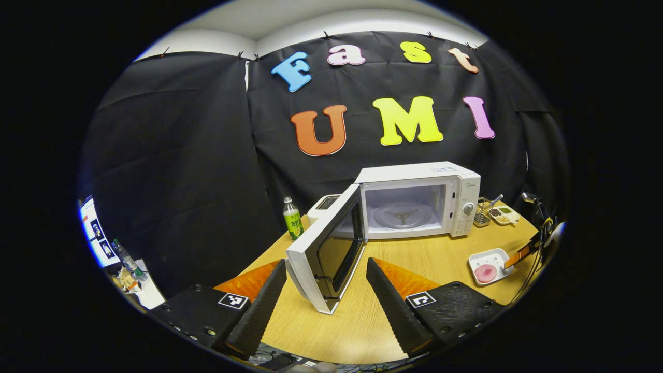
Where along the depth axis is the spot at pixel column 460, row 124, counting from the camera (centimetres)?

60.6 cm

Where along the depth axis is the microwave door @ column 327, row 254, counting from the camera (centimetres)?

27.0 cm

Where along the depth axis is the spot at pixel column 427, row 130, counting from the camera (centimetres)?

68.4 cm

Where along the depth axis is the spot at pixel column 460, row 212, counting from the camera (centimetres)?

37.9 cm

